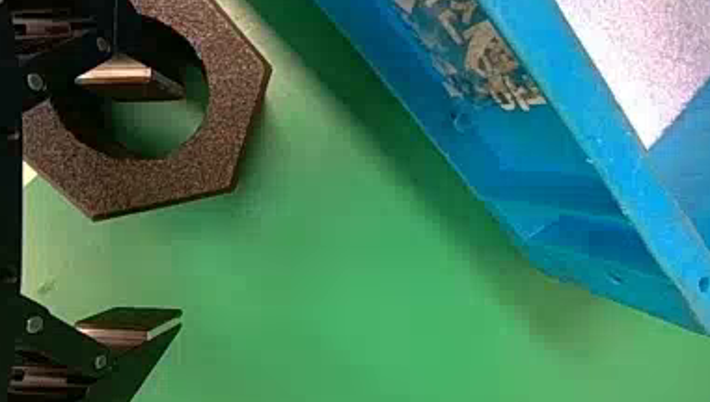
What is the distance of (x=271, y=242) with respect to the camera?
21.6cm

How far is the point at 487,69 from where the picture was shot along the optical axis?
0.545ft

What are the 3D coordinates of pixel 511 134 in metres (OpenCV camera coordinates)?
(0.073, -0.031, 0.187)

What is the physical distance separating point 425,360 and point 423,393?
0.071 feet

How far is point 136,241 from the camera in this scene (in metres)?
0.201

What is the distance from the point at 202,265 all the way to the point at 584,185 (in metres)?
0.185

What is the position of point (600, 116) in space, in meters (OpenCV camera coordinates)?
(0.078, -0.027, 0.127)

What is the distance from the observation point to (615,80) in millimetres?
233

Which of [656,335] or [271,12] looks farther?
[656,335]

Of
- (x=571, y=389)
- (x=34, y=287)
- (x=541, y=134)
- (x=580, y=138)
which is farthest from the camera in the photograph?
(x=571, y=389)

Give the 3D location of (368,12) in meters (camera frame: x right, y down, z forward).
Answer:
(0.006, -0.090, 0.192)

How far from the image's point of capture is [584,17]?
0.225 m

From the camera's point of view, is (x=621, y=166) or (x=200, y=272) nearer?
(x=621, y=166)

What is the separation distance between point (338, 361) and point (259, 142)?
0.131m

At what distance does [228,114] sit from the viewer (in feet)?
0.530

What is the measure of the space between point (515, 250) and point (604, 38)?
0.134 meters

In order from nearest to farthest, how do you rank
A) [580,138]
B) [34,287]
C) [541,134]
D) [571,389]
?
[580,138], [541,134], [34,287], [571,389]

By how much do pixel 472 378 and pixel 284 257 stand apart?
5.65 inches

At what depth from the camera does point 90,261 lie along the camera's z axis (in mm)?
196

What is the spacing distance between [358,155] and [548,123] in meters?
0.098

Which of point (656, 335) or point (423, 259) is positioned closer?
point (423, 259)

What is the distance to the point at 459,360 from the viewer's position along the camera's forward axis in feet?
0.816

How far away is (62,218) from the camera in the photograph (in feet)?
0.631
